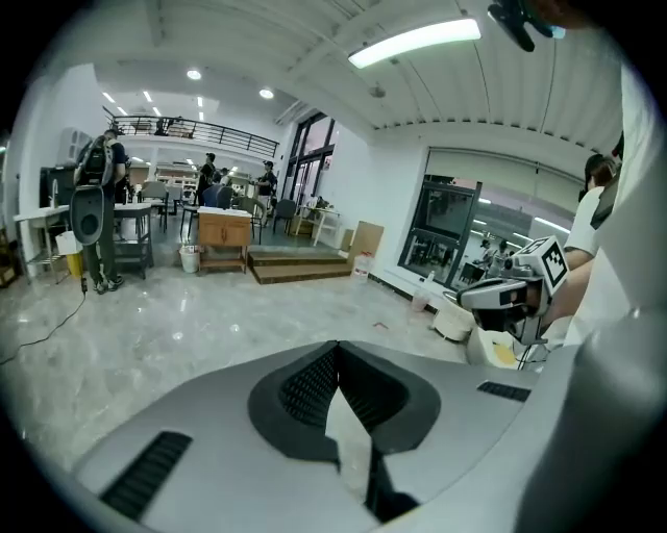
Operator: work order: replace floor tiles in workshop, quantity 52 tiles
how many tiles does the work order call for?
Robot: 52 tiles
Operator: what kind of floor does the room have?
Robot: a shiny, light grey floor
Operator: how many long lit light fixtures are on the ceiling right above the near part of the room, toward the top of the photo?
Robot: there is one long light fixture up there.
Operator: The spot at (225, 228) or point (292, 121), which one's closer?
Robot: The spot at (225, 228)
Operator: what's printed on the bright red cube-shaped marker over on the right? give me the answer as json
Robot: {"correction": "the cube-shaped marker is white, not red", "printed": "a black square pattern"}
